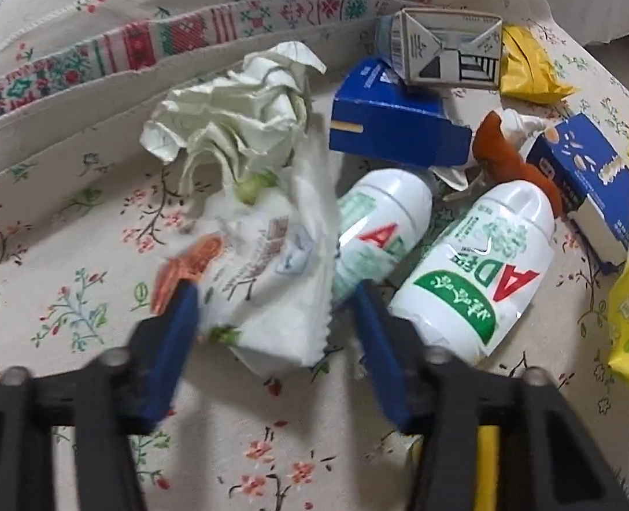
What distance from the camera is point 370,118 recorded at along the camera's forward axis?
14.3 cm

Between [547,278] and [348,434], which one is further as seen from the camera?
[547,278]

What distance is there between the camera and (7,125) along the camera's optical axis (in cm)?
12.2

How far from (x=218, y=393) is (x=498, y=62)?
19.0cm

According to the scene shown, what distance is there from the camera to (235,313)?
0.367 feet

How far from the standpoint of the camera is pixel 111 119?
0.150 meters

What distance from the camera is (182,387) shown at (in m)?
0.140

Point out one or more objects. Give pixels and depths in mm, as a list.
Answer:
- white plastic wrapper (272,265): 117 mm
- floral cloth (289,473): 125 mm
- grey carton (451,51): 129 mm

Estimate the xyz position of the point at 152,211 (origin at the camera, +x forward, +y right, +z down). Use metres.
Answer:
(0.178, -0.087, -0.022)

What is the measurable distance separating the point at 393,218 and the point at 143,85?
0.137m

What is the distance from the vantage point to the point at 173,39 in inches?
5.71

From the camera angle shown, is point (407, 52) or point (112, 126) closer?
point (407, 52)

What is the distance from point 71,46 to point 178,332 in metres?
0.147

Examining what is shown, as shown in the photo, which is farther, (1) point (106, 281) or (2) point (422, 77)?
(1) point (106, 281)

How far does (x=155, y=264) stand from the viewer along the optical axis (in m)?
0.165

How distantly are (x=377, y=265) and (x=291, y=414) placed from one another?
69mm

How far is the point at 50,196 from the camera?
158 mm

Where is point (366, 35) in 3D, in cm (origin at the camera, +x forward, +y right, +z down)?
(21.7, 4.1, -15.4)
